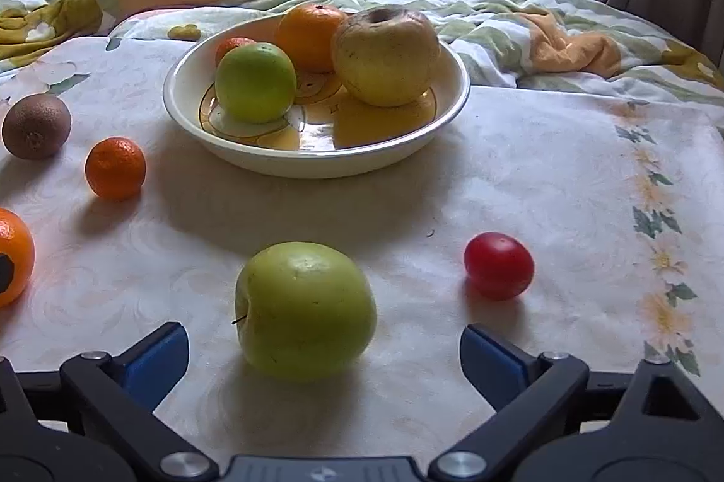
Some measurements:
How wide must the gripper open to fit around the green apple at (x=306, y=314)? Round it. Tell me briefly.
Edge to edge, the green apple at (x=306, y=314) spans 5 cm.

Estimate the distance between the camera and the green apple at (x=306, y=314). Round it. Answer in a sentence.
In this image, the depth of the green apple at (x=306, y=314) is roughly 15 cm.

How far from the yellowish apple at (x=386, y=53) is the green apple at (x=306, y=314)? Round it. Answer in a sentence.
The green apple at (x=306, y=314) and the yellowish apple at (x=386, y=53) are 17 cm apart.

